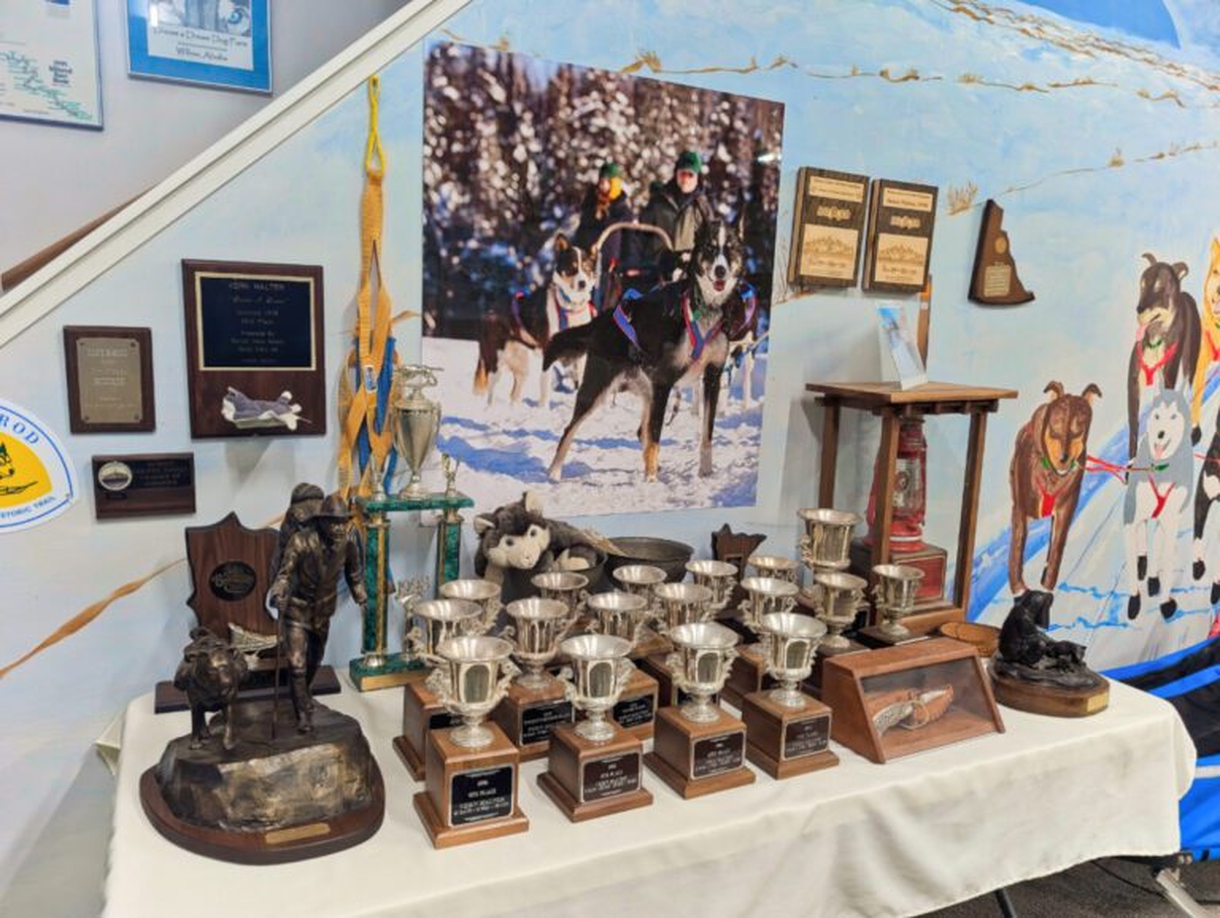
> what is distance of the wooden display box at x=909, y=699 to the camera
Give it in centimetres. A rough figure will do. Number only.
210
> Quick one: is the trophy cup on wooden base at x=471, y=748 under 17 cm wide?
yes
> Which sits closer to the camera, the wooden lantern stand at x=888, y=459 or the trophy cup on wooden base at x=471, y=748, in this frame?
trophy cup on wooden base
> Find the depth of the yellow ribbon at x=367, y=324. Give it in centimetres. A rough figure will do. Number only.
221
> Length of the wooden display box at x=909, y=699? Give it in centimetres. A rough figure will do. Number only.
29
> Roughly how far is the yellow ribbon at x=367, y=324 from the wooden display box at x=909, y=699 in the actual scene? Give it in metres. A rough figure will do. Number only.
1.18
